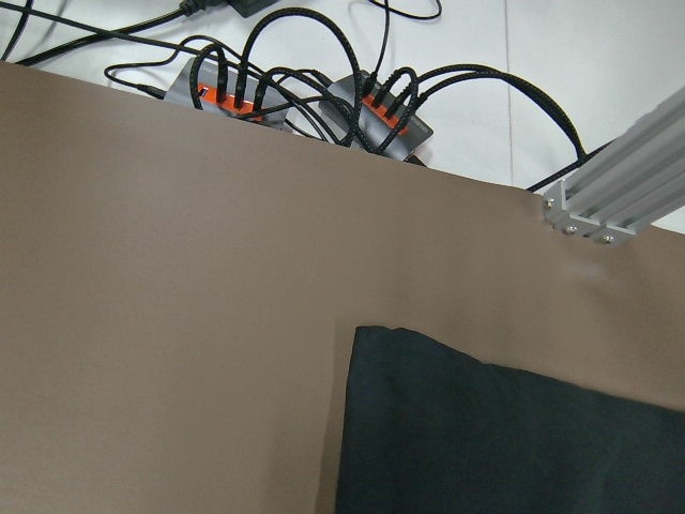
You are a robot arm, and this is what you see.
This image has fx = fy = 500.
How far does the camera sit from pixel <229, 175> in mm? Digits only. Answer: 347
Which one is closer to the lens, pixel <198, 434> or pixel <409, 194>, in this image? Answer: pixel <198, 434>
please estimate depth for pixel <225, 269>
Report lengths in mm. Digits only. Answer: 319
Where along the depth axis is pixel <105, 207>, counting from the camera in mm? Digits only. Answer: 315
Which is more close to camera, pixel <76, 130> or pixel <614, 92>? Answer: pixel <76, 130>
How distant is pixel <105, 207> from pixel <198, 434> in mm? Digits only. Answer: 153
